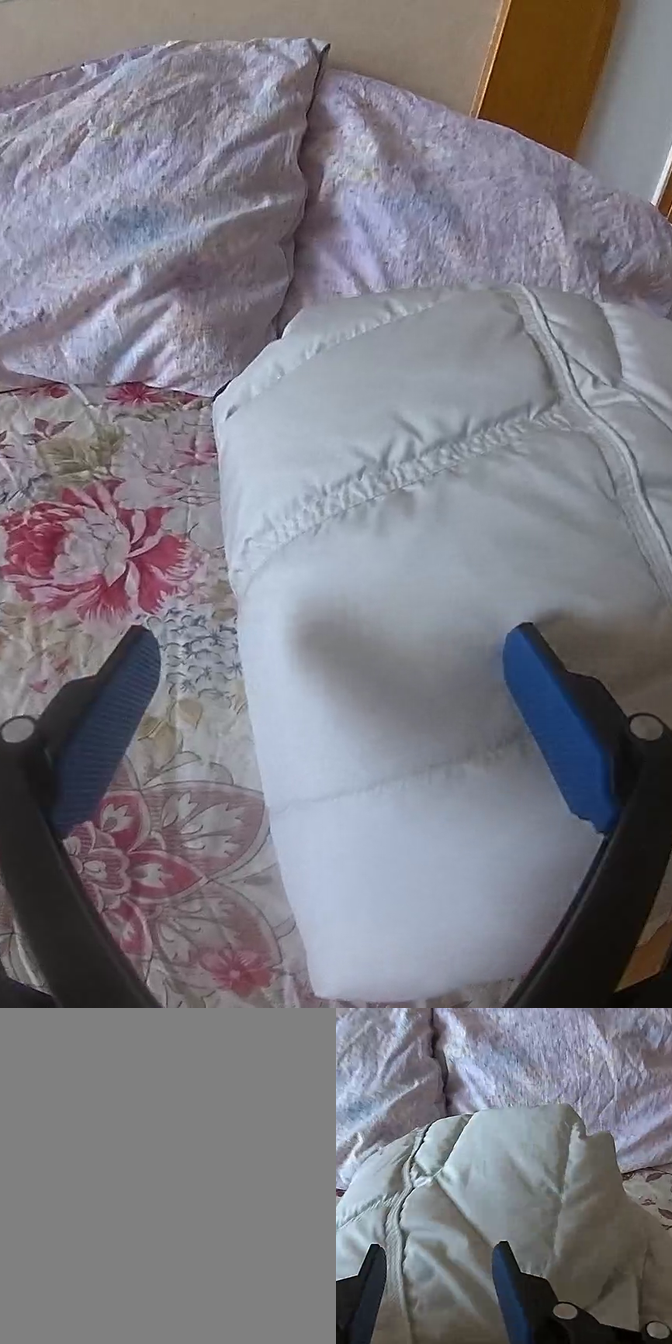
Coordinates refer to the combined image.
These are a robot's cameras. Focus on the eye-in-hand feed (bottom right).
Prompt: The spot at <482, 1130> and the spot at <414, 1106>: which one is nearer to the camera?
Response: spot at <482, 1130>

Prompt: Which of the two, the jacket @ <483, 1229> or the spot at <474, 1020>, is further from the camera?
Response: spot at <474, 1020>

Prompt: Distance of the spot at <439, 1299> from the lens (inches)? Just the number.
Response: 6.0

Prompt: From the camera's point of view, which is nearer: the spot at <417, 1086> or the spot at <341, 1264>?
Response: spot at <341, 1264>

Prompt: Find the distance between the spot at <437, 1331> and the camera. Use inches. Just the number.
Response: 5.7

